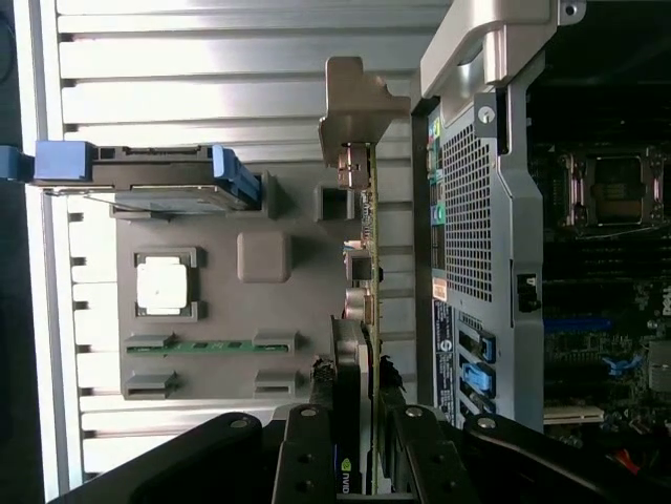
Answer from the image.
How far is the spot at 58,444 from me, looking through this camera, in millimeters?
376
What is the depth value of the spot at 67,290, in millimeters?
371
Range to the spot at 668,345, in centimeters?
36.6
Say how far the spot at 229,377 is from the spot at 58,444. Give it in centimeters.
17.2
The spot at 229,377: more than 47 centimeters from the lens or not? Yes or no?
no
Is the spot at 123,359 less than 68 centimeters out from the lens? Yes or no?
yes
